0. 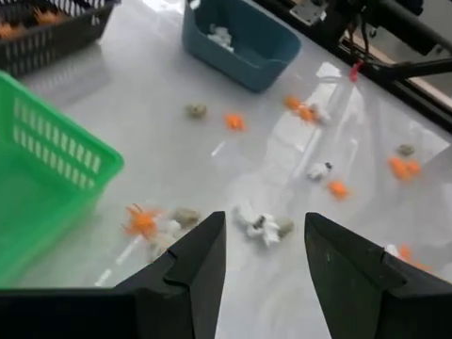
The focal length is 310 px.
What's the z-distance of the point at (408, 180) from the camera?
42.4 cm or so.
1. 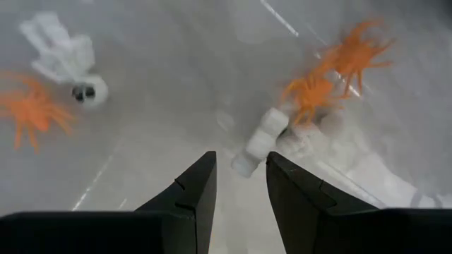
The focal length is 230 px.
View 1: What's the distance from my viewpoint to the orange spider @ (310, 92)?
It's about 11.4 cm away.
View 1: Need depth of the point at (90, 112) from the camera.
The point at (90, 112) sits about 10.4 cm away.
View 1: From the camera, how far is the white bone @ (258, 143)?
11.3 cm, roughly.
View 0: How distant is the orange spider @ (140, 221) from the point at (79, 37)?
Roughly 20.8 cm.
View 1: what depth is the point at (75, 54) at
Around 8.6 cm.
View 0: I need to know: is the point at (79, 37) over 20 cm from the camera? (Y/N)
Y.
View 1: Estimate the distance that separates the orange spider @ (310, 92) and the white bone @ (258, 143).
Roughly 3.7 cm.
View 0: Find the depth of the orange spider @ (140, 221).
Roughly 24.6 cm.
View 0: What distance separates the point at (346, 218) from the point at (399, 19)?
Looks like 69.3 cm.
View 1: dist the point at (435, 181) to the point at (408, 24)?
Straight line: 12.0 cm.
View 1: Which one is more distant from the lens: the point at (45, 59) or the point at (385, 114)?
That would be the point at (385, 114).
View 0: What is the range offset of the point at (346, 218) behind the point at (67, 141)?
The point at (346, 218) is 11.6 cm farther back.
